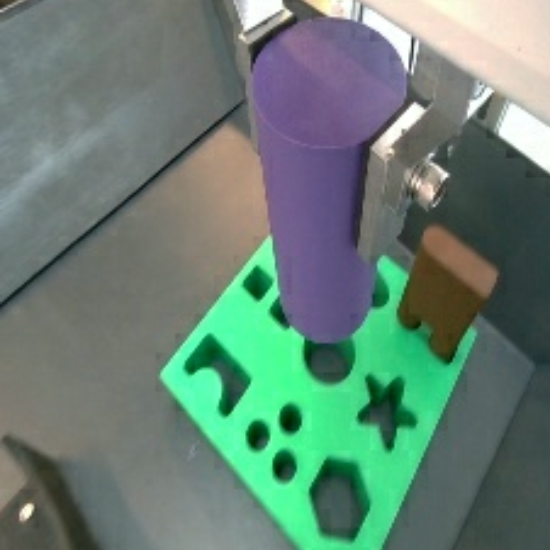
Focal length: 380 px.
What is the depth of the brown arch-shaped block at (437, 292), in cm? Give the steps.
Actual size: about 7.9 cm
Edge pixels: (420, 322), (467, 246)
Size in pixels = sqrt((467 - 420)^2 + (322 - 246)^2) = 89 px
Depth = focal length * actual size / size in pixels = 380 * 7.9 / 89 = 33.7 cm
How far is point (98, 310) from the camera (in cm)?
45.1
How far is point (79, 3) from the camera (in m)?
0.485
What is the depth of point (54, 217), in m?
0.473
